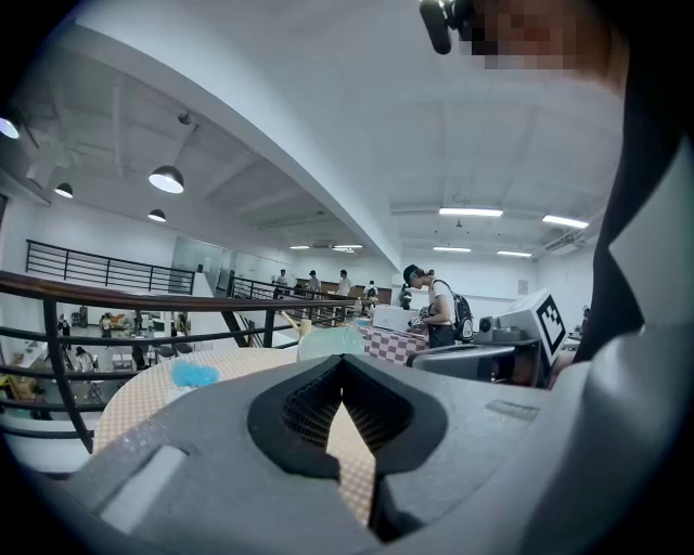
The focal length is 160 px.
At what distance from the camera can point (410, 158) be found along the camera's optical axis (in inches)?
101.93

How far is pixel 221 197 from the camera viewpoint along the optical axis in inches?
174.47

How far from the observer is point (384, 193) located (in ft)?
12.513

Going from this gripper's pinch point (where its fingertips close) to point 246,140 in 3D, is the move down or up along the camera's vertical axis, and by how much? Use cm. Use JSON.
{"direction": "up", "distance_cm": 107.6}

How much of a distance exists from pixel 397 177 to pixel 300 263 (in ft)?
17.358

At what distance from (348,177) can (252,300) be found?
2027 mm

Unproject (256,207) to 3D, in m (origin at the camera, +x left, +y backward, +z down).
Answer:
(2.969, -5.046, -2.305)

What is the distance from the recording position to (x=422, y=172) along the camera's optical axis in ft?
9.445

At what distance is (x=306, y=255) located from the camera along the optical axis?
7186mm

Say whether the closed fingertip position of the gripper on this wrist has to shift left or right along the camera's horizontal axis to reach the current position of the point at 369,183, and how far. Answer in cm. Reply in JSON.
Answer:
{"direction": "right", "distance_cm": 50.3}

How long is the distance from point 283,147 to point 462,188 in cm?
379.8

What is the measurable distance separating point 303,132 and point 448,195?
363.1 cm

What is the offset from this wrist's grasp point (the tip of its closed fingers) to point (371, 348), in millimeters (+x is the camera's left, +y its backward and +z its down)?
(-295, -1527, 735)

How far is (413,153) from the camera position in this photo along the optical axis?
245.0cm

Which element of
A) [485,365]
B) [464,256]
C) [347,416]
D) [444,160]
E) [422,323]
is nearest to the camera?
[485,365]

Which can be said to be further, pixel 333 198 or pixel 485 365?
pixel 333 198

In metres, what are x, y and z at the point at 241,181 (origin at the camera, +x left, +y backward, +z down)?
(2.748, -3.682, -2.522)

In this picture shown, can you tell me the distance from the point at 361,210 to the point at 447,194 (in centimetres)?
249.3

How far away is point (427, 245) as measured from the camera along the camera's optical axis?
5827mm

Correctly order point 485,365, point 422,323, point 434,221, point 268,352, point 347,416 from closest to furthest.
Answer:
point 485,365 < point 347,416 < point 268,352 < point 422,323 < point 434,221

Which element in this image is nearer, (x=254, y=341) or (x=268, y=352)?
(x=268, y=352)

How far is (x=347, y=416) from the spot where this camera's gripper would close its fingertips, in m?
0.524

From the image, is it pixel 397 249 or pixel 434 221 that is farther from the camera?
pixel 397 249

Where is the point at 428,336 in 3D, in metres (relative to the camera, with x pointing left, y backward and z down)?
(-0.847, -1.449, 0.614)

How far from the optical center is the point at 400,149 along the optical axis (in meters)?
2.414

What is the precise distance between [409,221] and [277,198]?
4.085 meters

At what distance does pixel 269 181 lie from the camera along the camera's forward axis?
367.6 centimetres
